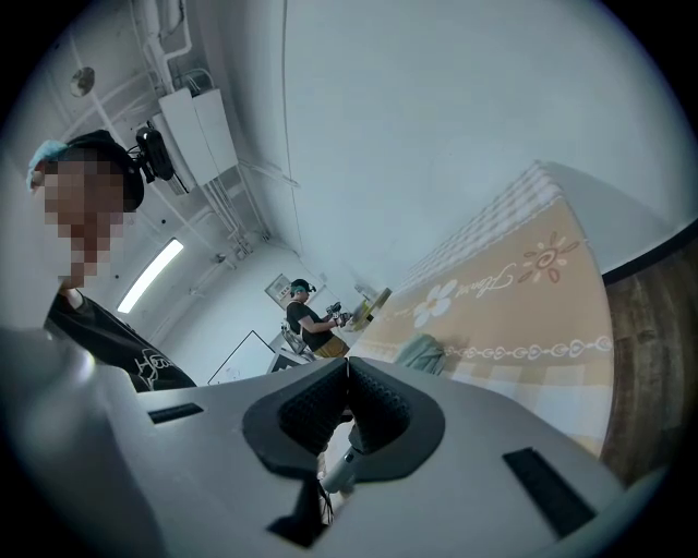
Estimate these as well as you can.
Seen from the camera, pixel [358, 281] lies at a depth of 191 cm.
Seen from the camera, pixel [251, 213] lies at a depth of 202 cm.
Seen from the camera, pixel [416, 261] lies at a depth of 111 cm.
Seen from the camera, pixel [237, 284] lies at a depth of 221 cm.
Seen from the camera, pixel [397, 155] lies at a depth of 66 cm.
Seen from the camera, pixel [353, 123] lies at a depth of 65 cm.
